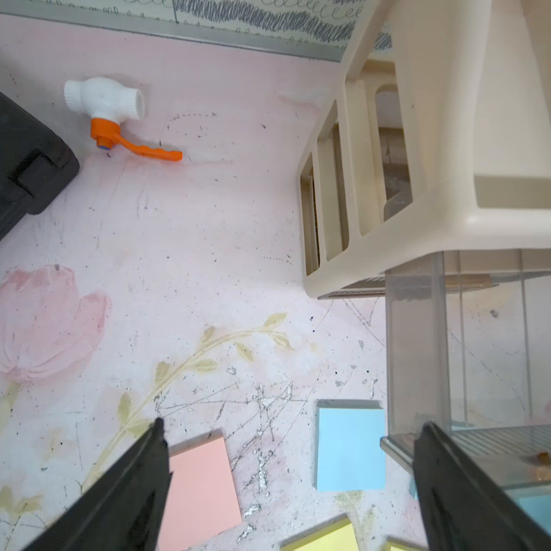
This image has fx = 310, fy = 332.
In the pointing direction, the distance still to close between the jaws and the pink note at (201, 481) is 4.6 inches.
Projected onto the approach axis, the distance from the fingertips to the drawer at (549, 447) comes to 2.2 inches.
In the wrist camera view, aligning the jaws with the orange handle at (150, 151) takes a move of 6.2 inches to the left and 1.6 inches up.
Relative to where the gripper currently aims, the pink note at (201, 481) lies 3.5 inches to the left and 8.7 inches down.
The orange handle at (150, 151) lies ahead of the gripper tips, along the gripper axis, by 11.7 inches.
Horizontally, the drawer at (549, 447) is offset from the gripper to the right.
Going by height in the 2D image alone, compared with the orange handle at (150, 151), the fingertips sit lower.
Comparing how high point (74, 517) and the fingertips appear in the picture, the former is lower.
